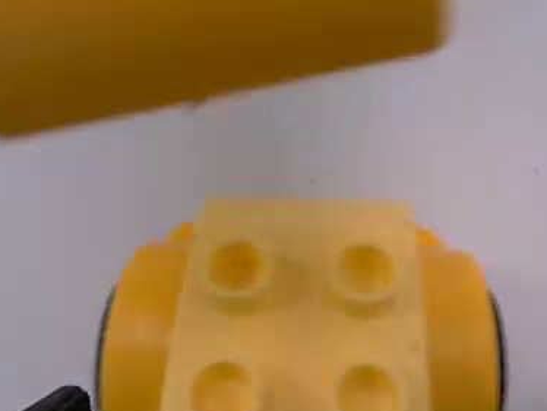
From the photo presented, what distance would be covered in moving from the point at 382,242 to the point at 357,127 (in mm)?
75

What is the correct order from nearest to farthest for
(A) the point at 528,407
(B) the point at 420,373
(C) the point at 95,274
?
(B) the point at 420,373, (A) the point at 528,407, (C) the point at 95,274

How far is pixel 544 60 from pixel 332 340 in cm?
13.2

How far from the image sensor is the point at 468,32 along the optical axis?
0.17 m

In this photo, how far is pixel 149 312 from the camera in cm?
8.3

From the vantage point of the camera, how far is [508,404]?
106 mm

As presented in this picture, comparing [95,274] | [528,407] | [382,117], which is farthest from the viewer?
[382,117]

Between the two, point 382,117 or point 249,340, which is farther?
point 382,117

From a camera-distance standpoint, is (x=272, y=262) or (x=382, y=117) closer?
(x=272, y=262)

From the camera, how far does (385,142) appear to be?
0.15m

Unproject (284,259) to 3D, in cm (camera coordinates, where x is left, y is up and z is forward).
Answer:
(-0.2, -0.7, 8.0)

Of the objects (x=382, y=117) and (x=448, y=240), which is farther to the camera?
(x=382, y=117)

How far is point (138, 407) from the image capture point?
3.11 inches

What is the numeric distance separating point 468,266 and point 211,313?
0.04 m

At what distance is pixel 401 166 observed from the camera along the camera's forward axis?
5.60 inches

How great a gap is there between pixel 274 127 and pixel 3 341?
7.9 centimetres

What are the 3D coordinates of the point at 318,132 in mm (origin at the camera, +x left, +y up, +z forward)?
(-12, 19, 150)

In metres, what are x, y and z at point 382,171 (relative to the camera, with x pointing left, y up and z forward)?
(-0.027, 0.008, 0.141)

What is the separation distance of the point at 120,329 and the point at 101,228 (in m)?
0.06

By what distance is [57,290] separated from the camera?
0.413ft

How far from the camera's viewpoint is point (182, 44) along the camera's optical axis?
0.136 feet

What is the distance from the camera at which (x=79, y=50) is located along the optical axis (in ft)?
0.14
